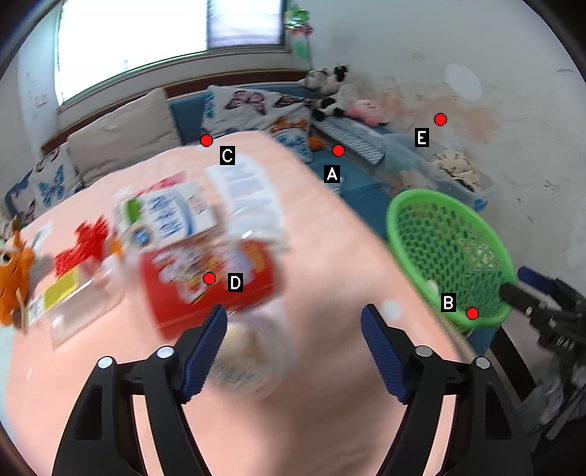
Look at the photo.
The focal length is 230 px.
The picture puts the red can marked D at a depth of 155 mm.
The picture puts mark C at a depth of 1000 mm.
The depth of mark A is 1119 mm.
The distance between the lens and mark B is 306 mm.
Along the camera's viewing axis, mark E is 719 mm out.
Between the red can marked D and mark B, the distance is 433 mm.
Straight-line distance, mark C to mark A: 703 mm.
